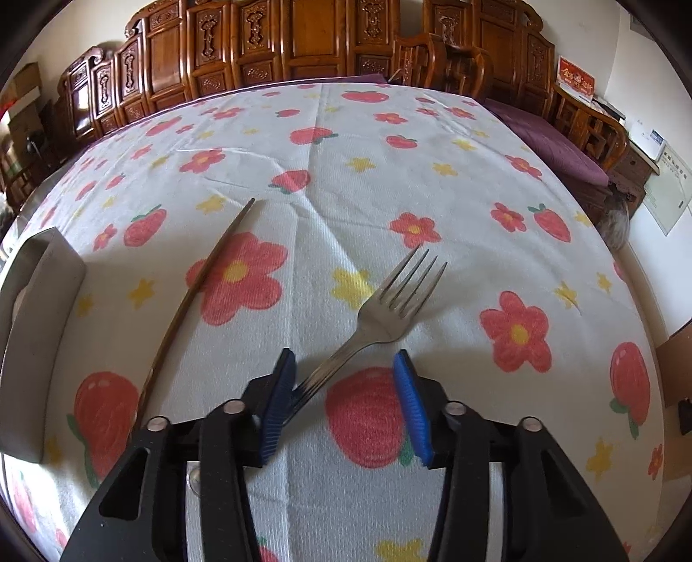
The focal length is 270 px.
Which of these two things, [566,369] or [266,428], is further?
[566,369]

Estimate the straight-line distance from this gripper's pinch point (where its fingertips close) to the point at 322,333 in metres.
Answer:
0.02

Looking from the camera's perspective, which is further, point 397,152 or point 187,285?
point 397,152

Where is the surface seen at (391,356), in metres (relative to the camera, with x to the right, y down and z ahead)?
(0.023, 0.032, 0.130)

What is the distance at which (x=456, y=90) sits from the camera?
0.58 m

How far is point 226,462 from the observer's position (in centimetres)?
5.3

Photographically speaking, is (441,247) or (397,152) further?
(397,152)

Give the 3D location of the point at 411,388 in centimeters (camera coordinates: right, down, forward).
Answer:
(2.5, 3.5, 9.1)

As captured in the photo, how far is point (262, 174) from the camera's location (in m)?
0.22

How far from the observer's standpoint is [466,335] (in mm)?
136

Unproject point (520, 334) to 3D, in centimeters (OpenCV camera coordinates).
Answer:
(10.7, 2.6, 13.5)

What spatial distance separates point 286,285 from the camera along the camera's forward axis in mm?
153

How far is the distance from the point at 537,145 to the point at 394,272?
756 mm

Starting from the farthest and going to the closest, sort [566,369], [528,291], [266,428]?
[528,291]
[566,369]
[266,428]

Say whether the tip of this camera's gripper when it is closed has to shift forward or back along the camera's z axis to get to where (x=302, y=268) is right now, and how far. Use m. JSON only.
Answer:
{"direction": "forward", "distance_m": 0.030}

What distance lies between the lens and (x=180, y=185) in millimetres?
216

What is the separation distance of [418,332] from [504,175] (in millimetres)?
222

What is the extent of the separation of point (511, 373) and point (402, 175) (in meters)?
0.18

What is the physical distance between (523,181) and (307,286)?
265 mm

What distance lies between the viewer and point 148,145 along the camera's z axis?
29.9 centimetres

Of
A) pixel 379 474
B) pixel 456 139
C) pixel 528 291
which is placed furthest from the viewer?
pixel 456 139

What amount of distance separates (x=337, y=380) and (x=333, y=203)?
0.13 metres

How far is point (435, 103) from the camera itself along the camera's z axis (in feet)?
1.17

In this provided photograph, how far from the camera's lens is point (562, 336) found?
13.3cm

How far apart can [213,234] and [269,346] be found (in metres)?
0.10

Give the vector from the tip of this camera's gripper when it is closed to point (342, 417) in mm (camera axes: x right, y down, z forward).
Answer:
(-2, 22, -16)

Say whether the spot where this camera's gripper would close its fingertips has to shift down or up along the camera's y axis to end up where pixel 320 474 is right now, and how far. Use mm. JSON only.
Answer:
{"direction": "down", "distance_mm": 45}
